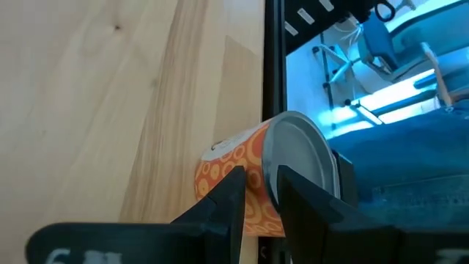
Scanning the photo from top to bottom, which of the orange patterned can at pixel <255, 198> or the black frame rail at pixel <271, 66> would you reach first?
the black frame rail
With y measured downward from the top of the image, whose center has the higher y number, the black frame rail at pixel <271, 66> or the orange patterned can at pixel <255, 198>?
the orange patterned can
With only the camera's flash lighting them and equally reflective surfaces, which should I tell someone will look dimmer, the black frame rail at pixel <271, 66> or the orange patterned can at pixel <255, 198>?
the black frame rail
